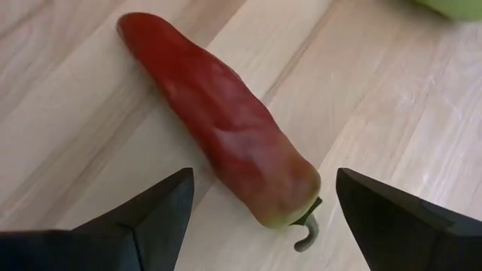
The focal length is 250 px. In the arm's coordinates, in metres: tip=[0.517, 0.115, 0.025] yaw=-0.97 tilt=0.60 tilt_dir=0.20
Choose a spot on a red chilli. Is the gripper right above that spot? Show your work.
Red chilli: at (225, 129)
Spot straight below the gripper: (266, 178)
Offset right in the picture ≈ -0.020 m
Offset up in the picture ≈ 0.020 m
Picture right, in the arm's axes = (cos(yaw), sin(yaw)) = (cos(-0.97), sin(-0.97)) = (0.565, -0.825)
Picture up, in the arm's axes = (-sin(yaw), cos(yaw)) = (0.825, 0.565)
Move = offset right × picture right + offset up × picture up = -0.020 × (0.565, -0.825) + 0.020 × (0.825, 0.565) = (0.005, 0.028) m
Goal = tip + move = (0.517, 0.115) + (0.005, 0.028) = (0.522, 0.143) m
Length of the move = √(0.005² + 0.028²) = 0.028 m
Lined up (within 0.02 m)? 0.028 ≥ 0.02, so no
